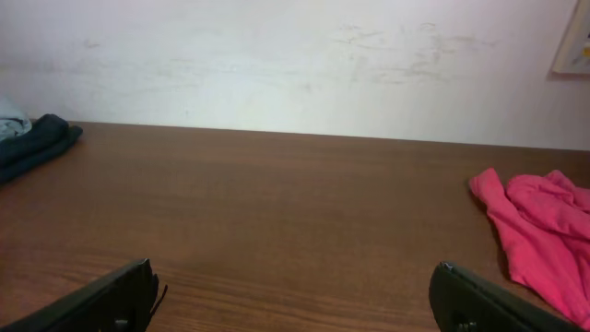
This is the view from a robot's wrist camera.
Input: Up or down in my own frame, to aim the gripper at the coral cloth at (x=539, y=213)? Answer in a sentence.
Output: For pointing at the coral cloth at (x=539, y=213), the required vertical shift in gripper coordinates is down.
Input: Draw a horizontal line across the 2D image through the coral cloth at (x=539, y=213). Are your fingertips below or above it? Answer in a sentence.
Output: In the 2D image, the fingertips are below the coral cloth at (x=539, y=213).
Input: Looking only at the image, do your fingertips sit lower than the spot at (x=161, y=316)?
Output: No.
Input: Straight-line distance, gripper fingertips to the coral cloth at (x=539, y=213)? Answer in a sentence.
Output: The distance separating the coral cloth at (x=539, y=213) from the fingertips is 40.4 centimeters.
